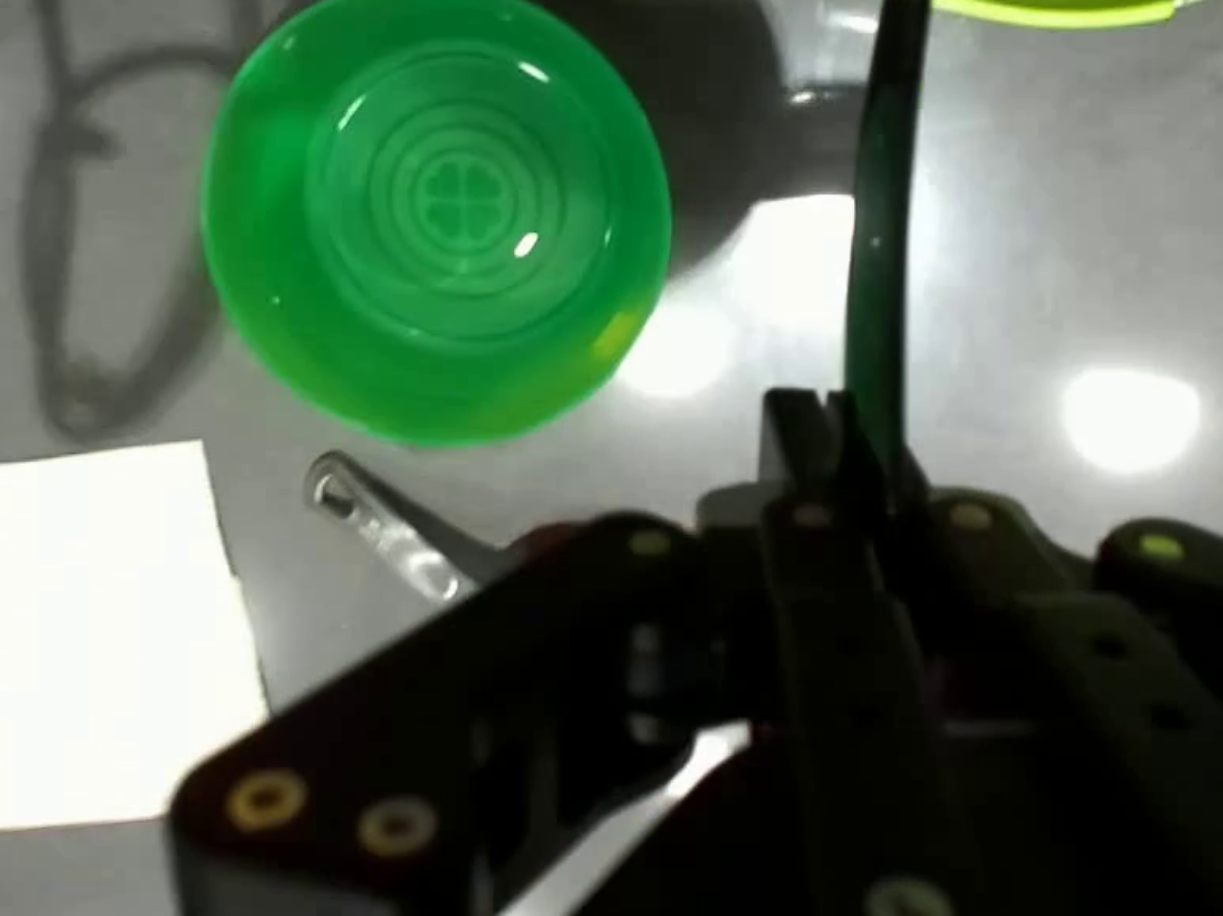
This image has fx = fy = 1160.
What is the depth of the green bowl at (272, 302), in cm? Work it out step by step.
Real span ≈ 11.9 cm
Edge pixels: (221, 104), (649, 318)
Span in pixels = √((649 − 221)² + (318 − 104)²) = 479 px
Depth = focal length × real span / span in pixels = 1160 × 11.9 / 479 = 28.8 cm
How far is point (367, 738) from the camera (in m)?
0.091
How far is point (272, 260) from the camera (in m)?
0.317
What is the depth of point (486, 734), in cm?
9.4
